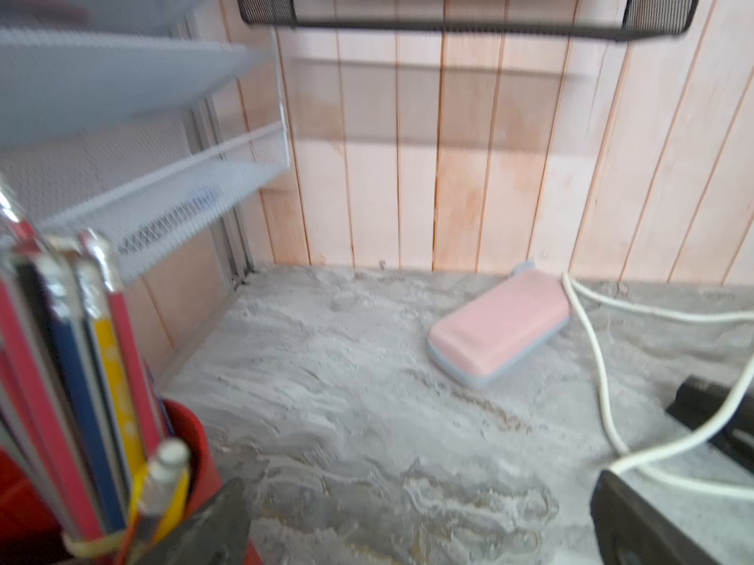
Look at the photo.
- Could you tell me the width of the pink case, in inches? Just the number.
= 2.6
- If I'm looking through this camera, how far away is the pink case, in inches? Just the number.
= 12.0
